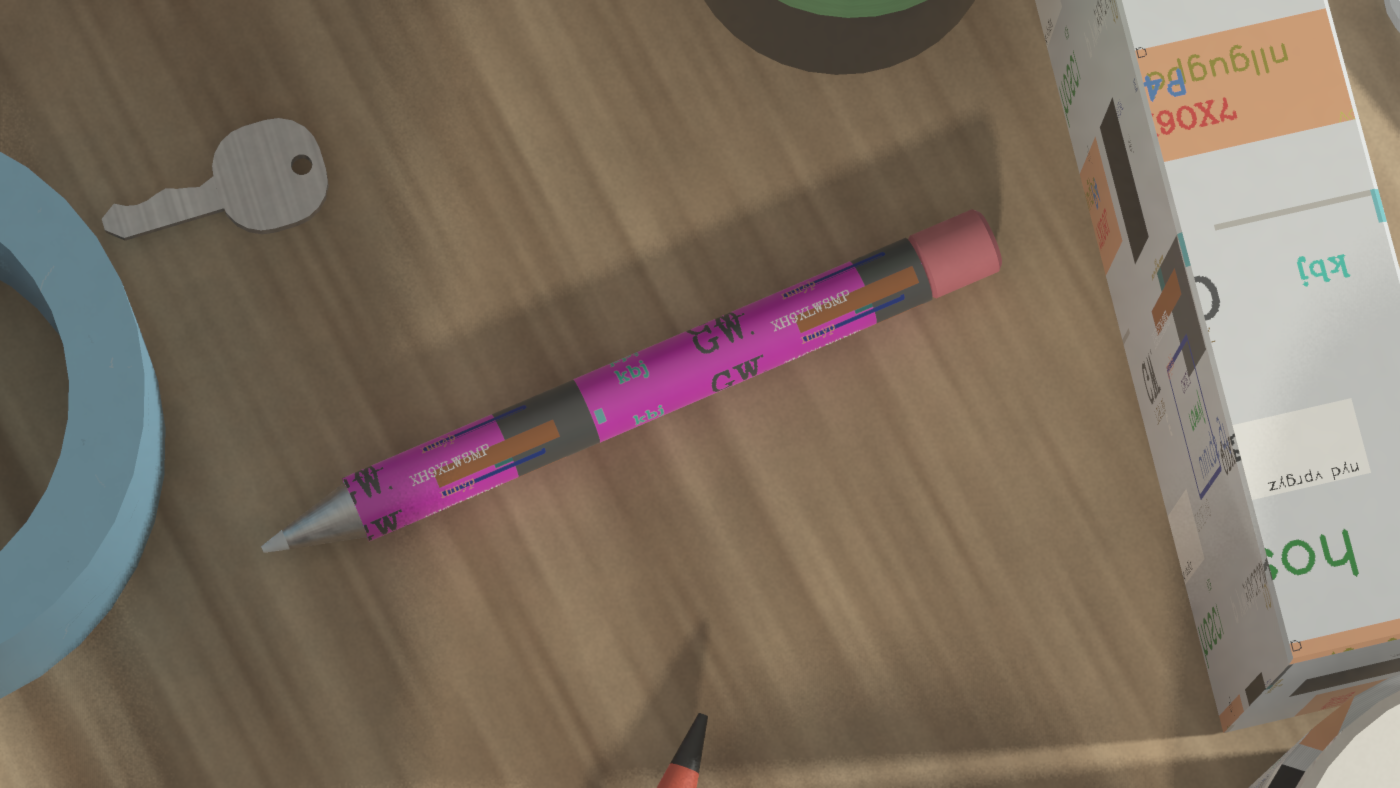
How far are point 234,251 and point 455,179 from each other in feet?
0.142

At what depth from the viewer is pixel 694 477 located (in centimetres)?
94.3

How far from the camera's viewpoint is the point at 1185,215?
865 mm

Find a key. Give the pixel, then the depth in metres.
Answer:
(240, 186), 0.948 metres

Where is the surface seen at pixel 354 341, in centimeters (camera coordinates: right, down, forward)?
(-6.4, -1.0, 94.7)

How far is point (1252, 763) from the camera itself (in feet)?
3.069

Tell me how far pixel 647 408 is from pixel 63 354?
10.9 centimetres

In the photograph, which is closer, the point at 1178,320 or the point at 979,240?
the point at 1178,320

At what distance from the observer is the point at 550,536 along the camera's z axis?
94.0 cm

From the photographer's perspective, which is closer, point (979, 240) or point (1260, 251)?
point (1260, 251)

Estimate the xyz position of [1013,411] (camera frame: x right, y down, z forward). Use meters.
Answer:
(0.058, 0.003, 0.947)

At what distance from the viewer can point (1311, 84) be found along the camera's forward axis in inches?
34.27

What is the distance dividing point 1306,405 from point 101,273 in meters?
0.213

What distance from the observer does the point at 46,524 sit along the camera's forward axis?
890mm

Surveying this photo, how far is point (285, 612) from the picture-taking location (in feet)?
3.071

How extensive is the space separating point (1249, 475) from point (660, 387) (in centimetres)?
12.7

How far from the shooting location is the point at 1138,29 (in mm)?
872
